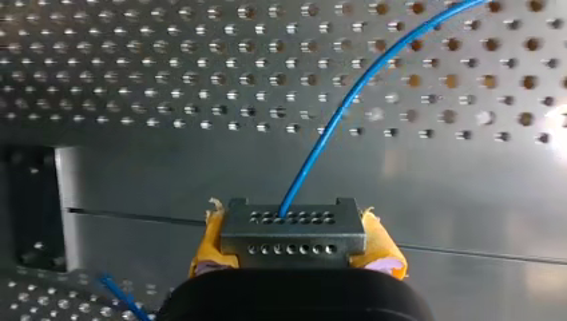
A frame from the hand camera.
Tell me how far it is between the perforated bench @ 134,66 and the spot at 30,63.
Somewhere around 86 millimetres.
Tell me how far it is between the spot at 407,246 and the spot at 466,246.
Somewhere around 33 millimetres.
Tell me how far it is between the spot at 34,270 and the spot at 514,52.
Somewhere around 374 millimetres.
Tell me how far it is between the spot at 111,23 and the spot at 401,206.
Somewhere around 225 millimetres.
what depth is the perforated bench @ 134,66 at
That's 273 millimetres.
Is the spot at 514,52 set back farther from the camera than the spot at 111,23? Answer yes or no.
No.
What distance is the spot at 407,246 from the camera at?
It's 250 millimetres away.
